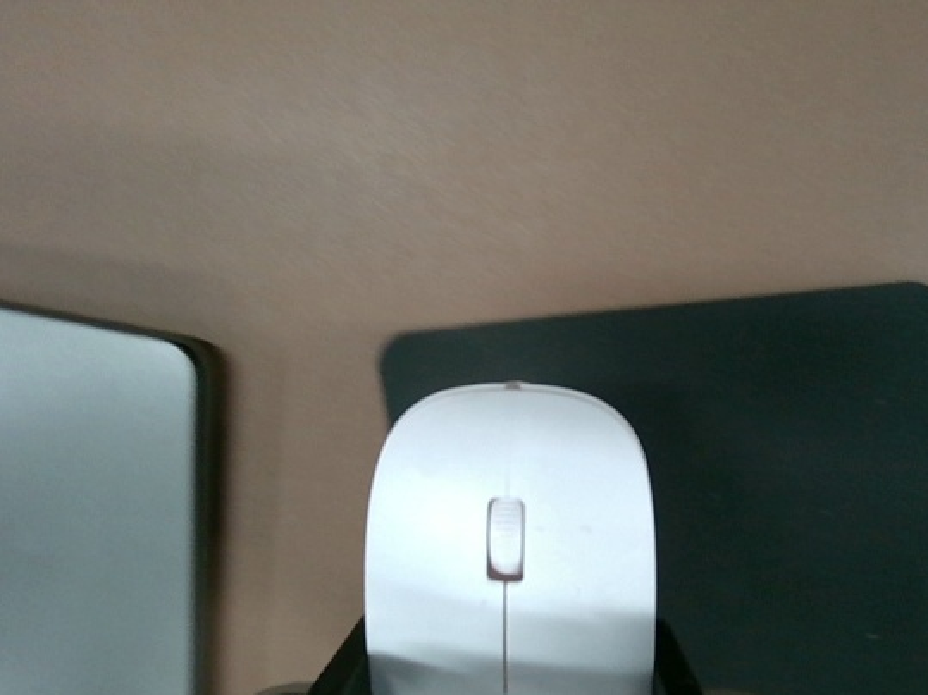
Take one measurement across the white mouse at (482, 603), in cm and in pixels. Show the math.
True size: about 5.4 cm
Opposite edges: (365, 603), (655, 603)
Size in the image = 655 - 365 = 290 px
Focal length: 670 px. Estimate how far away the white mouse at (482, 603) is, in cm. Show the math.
Depth = focal length * true size / size in the image = 670 * 5.4 / 290 = 12.5 cm
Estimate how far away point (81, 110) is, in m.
0.20
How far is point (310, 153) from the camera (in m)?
0.19
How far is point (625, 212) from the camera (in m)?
0.18
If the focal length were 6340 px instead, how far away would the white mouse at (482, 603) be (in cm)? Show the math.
Depth = focal length * true size / size in the image = 6340 * 5.4 / 290 = 118.1 cm
